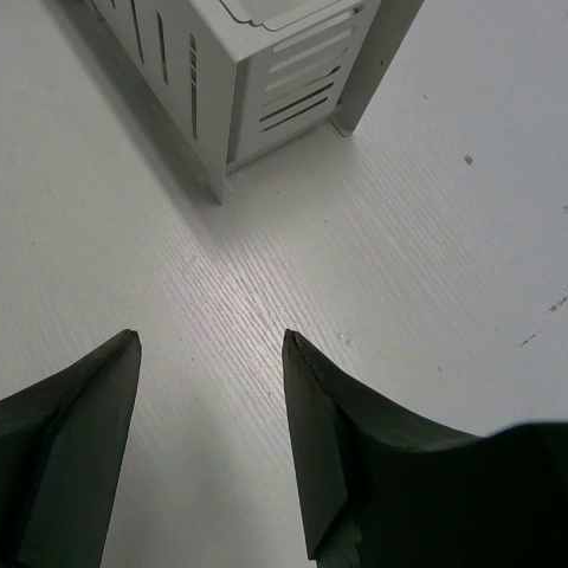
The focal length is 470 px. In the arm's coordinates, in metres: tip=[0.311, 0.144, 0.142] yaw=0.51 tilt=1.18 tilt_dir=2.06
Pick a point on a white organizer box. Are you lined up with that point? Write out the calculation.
White organizer box: at (253, 59)
Spot straight below the gripper: (205, 382)
Offset right in the picture ≈ 0.014 m
Offset up in the picture ≈ 0.116 m
Picture right, in the arm's axes = (cos(yaw), sin(yaw)) = (cos(0.51), sin(0.51)) = (0.873, 0.488)
Picture up, in the arm's axes = (-sin(yaw), cos(yaw)) = (-0.488, 0.873)
Move = offset right × picture right + offset up × picture up = 0.014 × (0.873, 0.488) + 0.116 × (-0.488, 0.873) = (-0.044, 0.108) m
Goal = tip + move = (0.311, 0.144) + (-0.044, 0.108) = (0.267, 0.252) m
Distance to move = √((-0.044)² + 0.108²) = 0.117 m
Lined up (within 0.02 m)? 0.117 ≥ 0.02, so no
